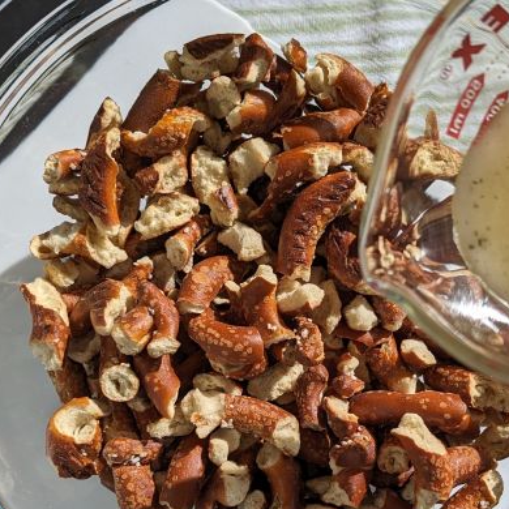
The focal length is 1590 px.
depth reading for the spot at pixel (379,463) - 21.2 inches.
depth reading for the pile of pretzel pieces - 21.0 inches.
depth reading for the spot at pixel (437,119) - 21.3 inches.
depth reading for the broken pretzel piece at pixel (311,222) - 20.8 inches.
depth reading for the spot at pixel (277,358) - 21.4 inches.
